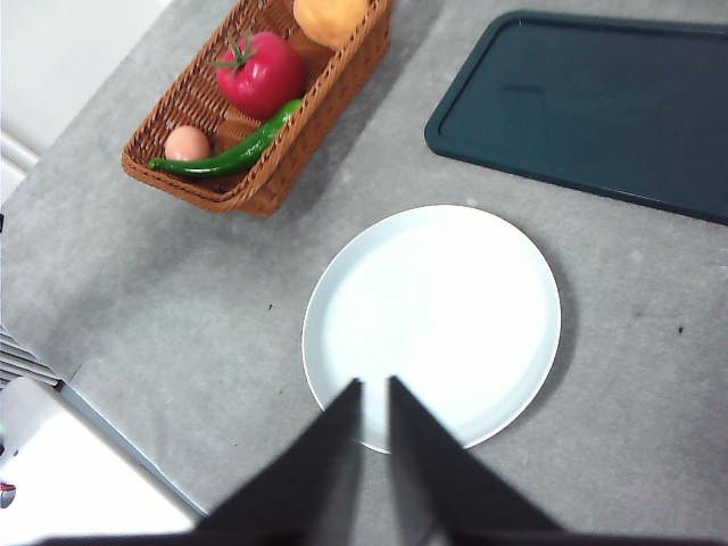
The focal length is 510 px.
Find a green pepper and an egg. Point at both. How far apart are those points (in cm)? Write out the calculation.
Green pepper: pixel (229, 154), depth: about 49.8 cm
Egg: pixel (188, 143), depth: about 54.0 cm
Difference across the image: about 5.8 cm
Depth difference = 54.0 - 49.8 = 4.2 cm
Total distance = sqrt(difference across the image^2 + depth difference^2) = sqrt(5.8^2 + 4.2^2) = 7.2 cm
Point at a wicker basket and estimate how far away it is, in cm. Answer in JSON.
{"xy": [298, 149], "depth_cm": 47.3}
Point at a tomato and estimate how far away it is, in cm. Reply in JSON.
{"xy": [263, 71], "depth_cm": 49.0}
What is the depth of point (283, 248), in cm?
46.4
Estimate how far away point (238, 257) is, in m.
0.48
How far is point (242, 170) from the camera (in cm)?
50.6
